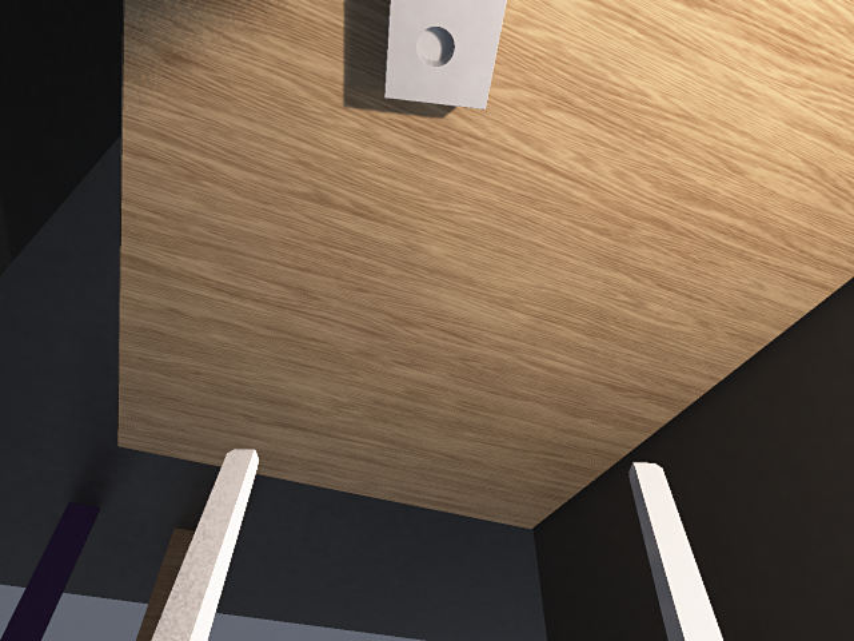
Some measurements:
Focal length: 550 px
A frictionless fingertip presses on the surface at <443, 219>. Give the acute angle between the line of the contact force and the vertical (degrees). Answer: 0
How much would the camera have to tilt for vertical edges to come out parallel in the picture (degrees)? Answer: 45
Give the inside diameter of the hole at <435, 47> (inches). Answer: 1.0
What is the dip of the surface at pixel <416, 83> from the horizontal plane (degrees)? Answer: 0
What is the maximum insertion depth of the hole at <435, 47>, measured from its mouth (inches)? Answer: 0.5
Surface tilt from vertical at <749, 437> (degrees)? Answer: 0
